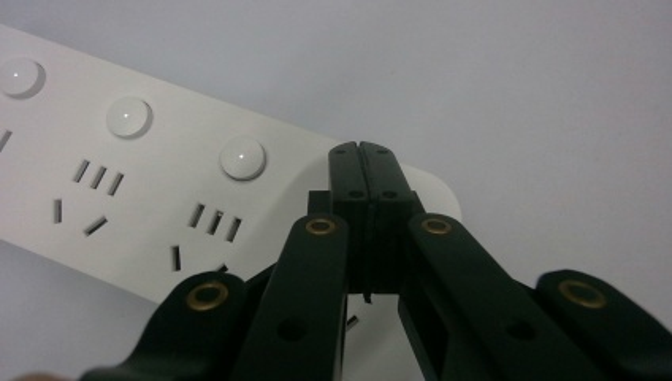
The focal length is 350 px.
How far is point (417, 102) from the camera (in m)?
0.150
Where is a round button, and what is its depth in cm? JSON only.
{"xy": [243, 154], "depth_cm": 11.3}
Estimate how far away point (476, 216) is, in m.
0.139
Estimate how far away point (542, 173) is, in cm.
14.3
